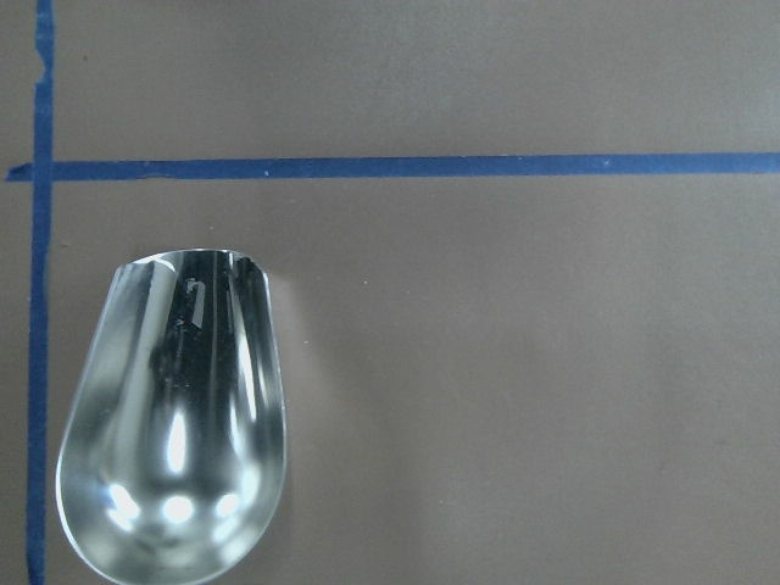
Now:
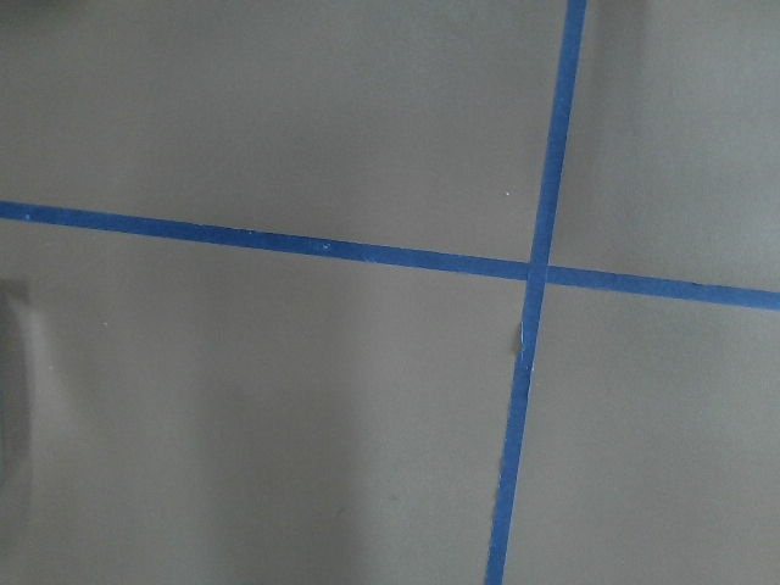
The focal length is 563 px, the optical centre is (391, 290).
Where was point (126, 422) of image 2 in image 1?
[400, 394]
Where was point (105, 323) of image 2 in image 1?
[365, 282]
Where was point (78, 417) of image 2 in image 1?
[343, 396]
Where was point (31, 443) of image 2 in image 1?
[289, 435]
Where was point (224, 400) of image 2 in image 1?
[512, 353]
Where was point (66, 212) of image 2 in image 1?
[310, 163]
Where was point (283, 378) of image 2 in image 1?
[576, 319]
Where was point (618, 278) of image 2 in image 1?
out of view
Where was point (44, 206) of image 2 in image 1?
[284, 159]
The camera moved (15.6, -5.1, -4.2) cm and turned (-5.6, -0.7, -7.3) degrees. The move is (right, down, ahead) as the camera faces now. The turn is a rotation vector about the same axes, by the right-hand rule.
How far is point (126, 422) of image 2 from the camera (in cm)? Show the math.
Match in image 1: (400, 394)
Lens distortion: small
With the camera's turn undone = (400, 394) rotated by (5.6, 0.7, 7.3) degrees = (397, 339)
Parallax in x = 397 - 126 = 271 px
Pixels from centre = 397 - 391 = 6 px
Depth = (focal length · move right - pixels from centre · move ahead) / parallax = (563 · 15.6 - 6 · (-4.2)) / 271 = (8782.8 - (-25.2)) / 271 = 8808 / 271 = 32.5 cm
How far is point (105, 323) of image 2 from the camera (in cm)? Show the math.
Match in image 1: (365, 282)
Lens distortion: small
With the camera's turn undone = (365, 282) rotated by (5.6, 0.7, 7.3) degrees = (376, 224)
Parallax in x = 376 - 105 = 271 px
Pixels from centre = 376 - 391 = -15 px
Depth = (focal length · move right - pixels from centre · move ahead) / parallax = (563 · 15.6 - (-15) · (-4.2)) / 271 = (8782.8 - 63) / 271 = 8719.8 / 271 = 32.2 cm
